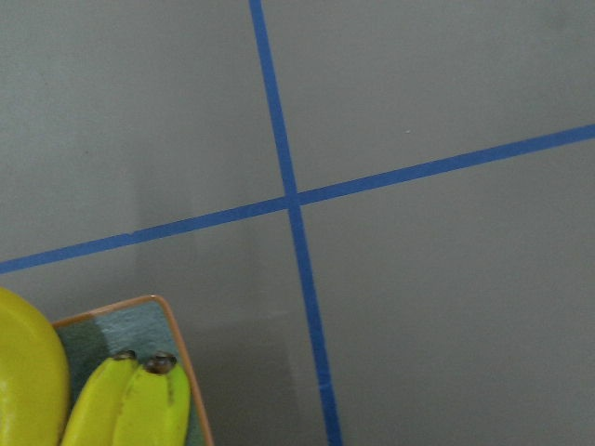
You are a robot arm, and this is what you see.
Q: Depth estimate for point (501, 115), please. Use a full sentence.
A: From where the picture was taken, point (501, 115) is about 0.319 meters away.
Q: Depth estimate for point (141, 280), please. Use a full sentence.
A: From where the picture was taken, point (141, 280) is about 0.344 meters away.
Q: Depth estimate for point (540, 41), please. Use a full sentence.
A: From where the picture was taken, point (540, 41) is about 0.322 meters away.
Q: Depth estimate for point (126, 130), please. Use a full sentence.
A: From where the picture was taken, point (126, 130) is about 0.366 meters away.
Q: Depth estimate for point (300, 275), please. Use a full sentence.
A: From where the picture was taken, point (300, 275) is about 0.324 meters away.
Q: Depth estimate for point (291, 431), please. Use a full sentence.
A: From where the picture was taken, point (291, 431) is about 0.308 meters away.
